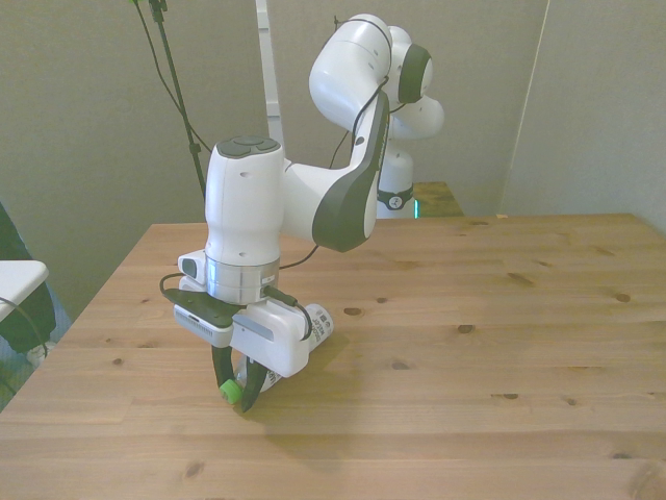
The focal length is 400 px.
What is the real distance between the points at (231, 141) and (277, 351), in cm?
23.6
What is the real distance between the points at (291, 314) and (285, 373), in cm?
7.0
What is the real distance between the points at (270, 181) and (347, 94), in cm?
22.4
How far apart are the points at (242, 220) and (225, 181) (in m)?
0.04
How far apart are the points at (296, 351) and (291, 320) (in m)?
0.04
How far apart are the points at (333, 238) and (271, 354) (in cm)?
15.3
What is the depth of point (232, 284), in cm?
44.8
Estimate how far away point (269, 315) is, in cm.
45.3
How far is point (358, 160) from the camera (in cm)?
51.1
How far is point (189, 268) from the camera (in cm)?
49.7
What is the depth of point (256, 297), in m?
0.46
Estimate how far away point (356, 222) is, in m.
0.47
